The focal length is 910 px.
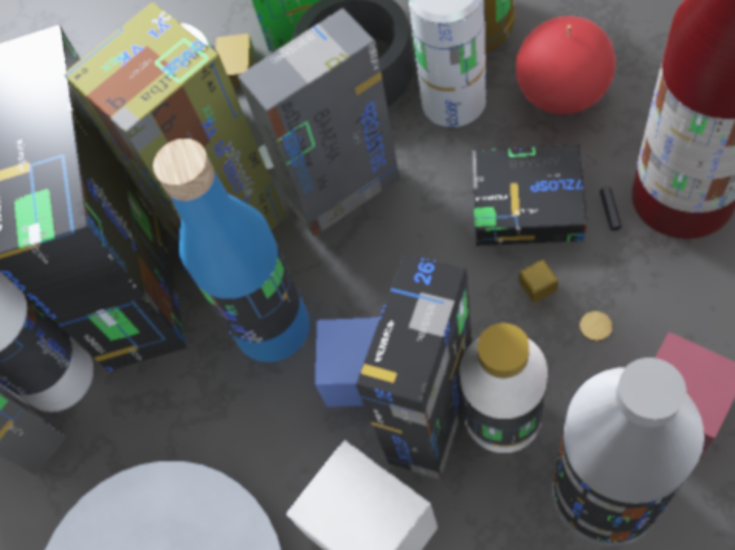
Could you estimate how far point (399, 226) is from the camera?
2.405ft

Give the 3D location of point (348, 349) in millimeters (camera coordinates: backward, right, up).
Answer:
(-638, -14, -52)

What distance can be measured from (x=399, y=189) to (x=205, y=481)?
279 millimetres

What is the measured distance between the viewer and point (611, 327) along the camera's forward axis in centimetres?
67.0

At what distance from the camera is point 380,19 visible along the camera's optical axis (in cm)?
79.4

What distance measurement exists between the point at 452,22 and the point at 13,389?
0.413 metres

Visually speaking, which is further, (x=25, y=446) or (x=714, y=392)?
(x=25, y=446)

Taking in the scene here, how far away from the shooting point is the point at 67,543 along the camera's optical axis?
63.4 centimetres

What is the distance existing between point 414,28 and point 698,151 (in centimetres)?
22.1

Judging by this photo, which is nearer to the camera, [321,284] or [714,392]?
[714,392]

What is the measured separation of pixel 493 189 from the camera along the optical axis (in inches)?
27.80

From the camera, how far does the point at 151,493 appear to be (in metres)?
0.647

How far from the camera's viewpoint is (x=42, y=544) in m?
0.653

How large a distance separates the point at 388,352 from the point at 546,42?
1.068 ft

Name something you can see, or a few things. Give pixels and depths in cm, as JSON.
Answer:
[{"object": "cube", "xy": [341, 358], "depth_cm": 63.6}, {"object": "box", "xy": [69, 208], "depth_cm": 54.5}]

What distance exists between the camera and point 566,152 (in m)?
0.712

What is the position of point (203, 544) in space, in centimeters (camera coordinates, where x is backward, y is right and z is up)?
(-63.4, -11.5, -19.0)

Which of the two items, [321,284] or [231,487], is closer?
[231,487]
